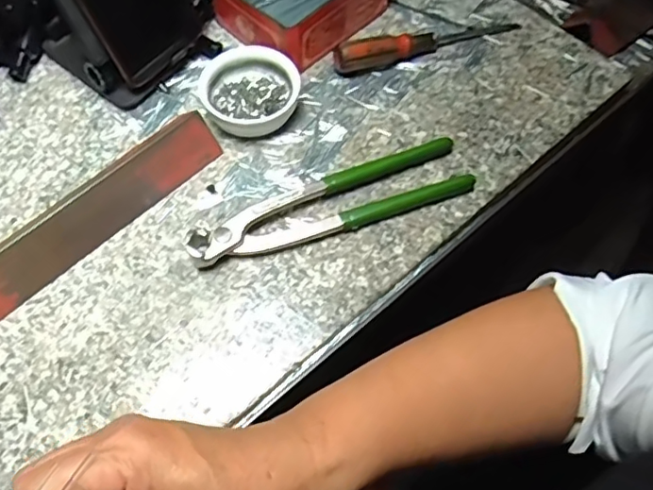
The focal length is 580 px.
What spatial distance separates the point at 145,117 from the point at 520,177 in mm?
284

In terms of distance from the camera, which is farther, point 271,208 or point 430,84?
point 430,84

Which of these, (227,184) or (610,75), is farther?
(610,75)

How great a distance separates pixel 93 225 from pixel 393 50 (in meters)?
0.261

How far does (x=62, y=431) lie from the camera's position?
33.1 cm

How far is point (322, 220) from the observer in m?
0.409

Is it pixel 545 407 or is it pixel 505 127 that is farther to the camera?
pixel 505 127

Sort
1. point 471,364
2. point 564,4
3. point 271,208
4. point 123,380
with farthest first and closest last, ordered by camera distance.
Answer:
point 564,4
point 271,208
point 123,380
point 471,364

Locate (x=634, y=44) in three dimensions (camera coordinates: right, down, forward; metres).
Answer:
(0.255, -0.166, 0.525)

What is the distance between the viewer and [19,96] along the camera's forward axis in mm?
457

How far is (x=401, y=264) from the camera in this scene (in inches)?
15.55

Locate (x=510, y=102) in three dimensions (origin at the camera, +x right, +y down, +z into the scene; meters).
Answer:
(0.138, -0.107, 0.465)

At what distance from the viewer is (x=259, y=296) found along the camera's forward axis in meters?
0.379

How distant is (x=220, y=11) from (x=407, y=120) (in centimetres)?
17.9

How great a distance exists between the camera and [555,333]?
310mm

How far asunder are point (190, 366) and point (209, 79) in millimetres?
217

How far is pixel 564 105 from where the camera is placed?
46.5 cm

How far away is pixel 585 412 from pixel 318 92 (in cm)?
29.2

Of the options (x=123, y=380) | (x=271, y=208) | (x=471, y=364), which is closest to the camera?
(x=471, y=364)

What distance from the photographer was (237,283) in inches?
15.08

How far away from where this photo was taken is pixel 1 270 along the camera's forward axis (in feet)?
1.175

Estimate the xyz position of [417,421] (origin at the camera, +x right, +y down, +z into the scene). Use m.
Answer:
(0.042, 0.083, 0.275)

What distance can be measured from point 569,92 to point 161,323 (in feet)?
1.145
